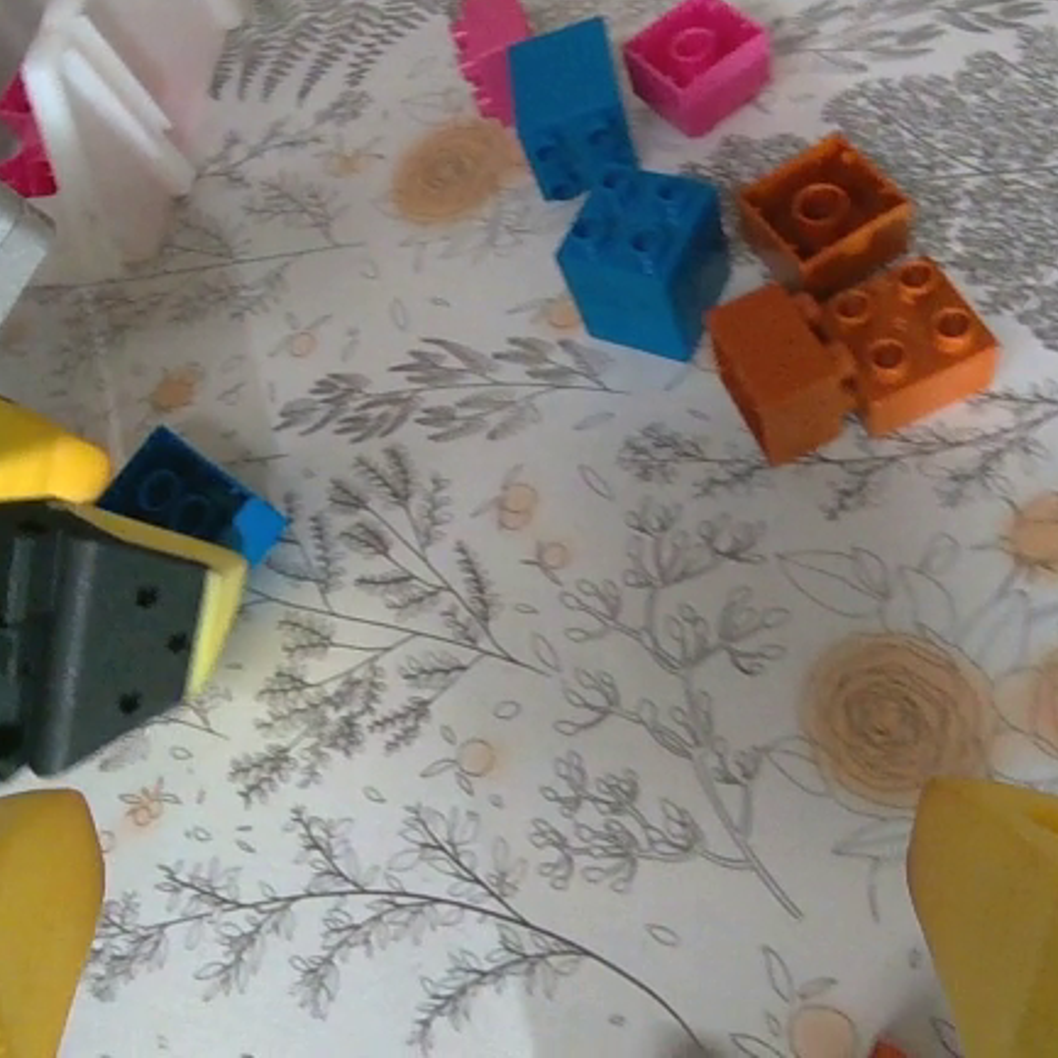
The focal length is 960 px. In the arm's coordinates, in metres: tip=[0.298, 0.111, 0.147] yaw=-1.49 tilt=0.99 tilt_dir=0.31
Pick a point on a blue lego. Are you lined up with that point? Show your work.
Blue lego: at (641, 257)
Spot straight below the gripper: (708, 921)
Error right in the image: about 0.008 m, ignoring height (the point only appears left of the landing spot because of the viewpoint)
Error up in the image: about 0.143 m
Image right, in the arm's axes = (cos(yaw), sin(yaw)) = (cos(-1.49), sin(-1.49)) = (0.081, -0.997)
Image up, in the arm's axes = (-sin(yaw), cos(yaw)) = (0.997, 0.081)
Move = error right * image right + error up * image up = 0.008 * (0.081, -0.997) + 0.143 * (0.997, 0.081) = (0.143, 0.004) m
New position = tip + move = (0.298, 0.111) + (0.143, 0.004) = (0.441, 0.115) m
Length of the move = sqrt(0.143^2 + 0.004^2) = 0.143 m
Lined up (within 0.02 m)? 0.143 >= 0.02, so no
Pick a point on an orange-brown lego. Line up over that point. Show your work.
Orange-brown lego: at (824, 216)
Spot straight below the gripper: (708, 921)
Error right in the image: about 0.054 m
Error up in the image: about 0.166 m
Image right, in the arm's axes = (cos(yaw), sin(yaw)) = (cos(-1.49), sin(-1.49)) = (0.081, -0.997)
Image up, in the arm's axes = (-sin(yaw), cos(yaw)) = (0.997, 0.081)
Move = error right * image right + error up * image up = 0.054 * (0.081, -0.997) + 0.166 * (0.997, 0.081) = (0.170, -0.040) m
New position = tip + move = (0.298, 0.111) + (0.170, -0.040) = (0.468, 0.071) m
Length of the move = sqrt(0.170^2 + (-0.040)^2) = 0.175 m
Lined up before the move (within 0.02 m)? 0.175 >= 0.02, so no
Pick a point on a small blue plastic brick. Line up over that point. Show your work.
Small blue plastic brick: at (570, 118)
Spot straight below the gripper: (708, 921)
Error right in the image: about -0.008 m
Error up in the image: about 0.207 m
Image right, in the arm's axes = (cos(yaw), sin(yaw)) = (cos(-1.49), sin(-1.49)) = (0.081, -0.997)
Image up, in the arm's axes = (-sin(yaw), cos(yaw)) = (0.997, 0.081)
Move = error right * image right + error up * image up = -0.008 * (0.081, -0.997) + 0.207 * (0.997, 0.081) = (0.206, 0.025) m
New position = tip + move = (0.298, 0.111) + (0.206, 0.025) = (0.504, 0.136) m
Length of the move = sqrt(0.206^2 + 0.025^2) = 0.208 m
Lined up before the move (within 0.02 m)? 0.208 >= 0.02, so no
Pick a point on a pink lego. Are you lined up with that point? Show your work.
Pink lego: at (700, 62)
Spot straight below the gripper: (708, 921)
Error right in the image: about 0.030 m
Error up in the image: about 0.226 m
Image right, in the arm's axes = (cos(yaw), sin(yaw)) = (cos(-1.49), sin(-1.49)) = (0.081, -0.997)
Image up, in the arm's axes = (-sin(yaw), cos(yaw)) = (0.997, 0.081)
Move = error right * image right + error up * image up = 0.030 * (0.081, -0.997) + 0.226 * (0.997, 0.081) = (0.228, -0.012) m
New position = tip + move = (0.298, 0.111) + (0.228, -0.012) = (0.526, 0.099) m
Length of the move = sqrt(0.228^2 + (-0.012)^2) = 0.228 m
Lined up (within 0.02 m)? 0.228 >= 0.02, so no
